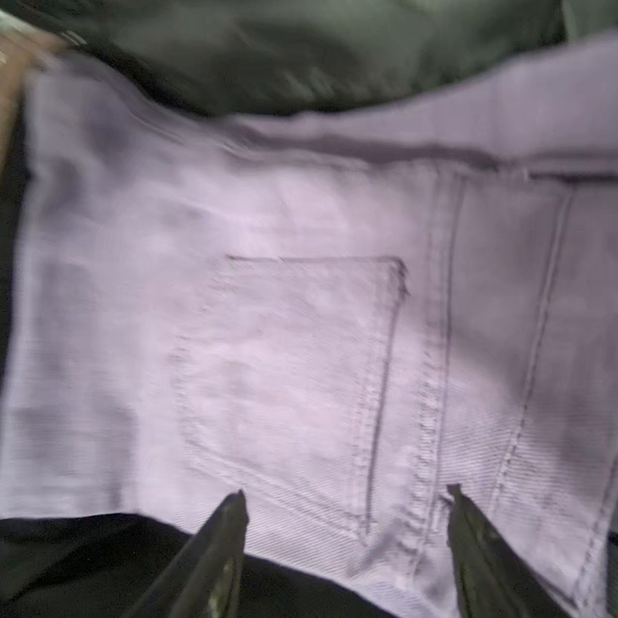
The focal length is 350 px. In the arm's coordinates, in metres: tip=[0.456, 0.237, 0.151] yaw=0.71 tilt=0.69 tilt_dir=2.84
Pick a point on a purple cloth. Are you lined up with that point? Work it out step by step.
Purple cloth: at (319, 329)
Where the gripper would land if lowered straight down: (401, 443)
Offset right in the image ~ -0.041 m
Offset up in the image ~ 0.051 m
Image right, in the arm's axes = (cos(yaw), sin(yaw)) = (cos(0.71), sin(0.71)) = (0.758, 0.652)
Image up, in the arm's axes = (-sin(yaw), cos(yaw)) = (-0.652, 0.758)
Move = offset right * image right + offset up * image up = -0.041 * (0.758, 0.652) + 0.051 * (-0.652, 0.758) = (-0.064, 0.012) m
Goal = tip + move = (0.456, 0.237) + (-0.064, 0.012) = (0.392, 0.249) m
Distance to move = sqrt((-0.064)**2 + 0.012**2) = 0.065 m
Lined up (within 0.02 m)? 0.065 >= 0.02, so no
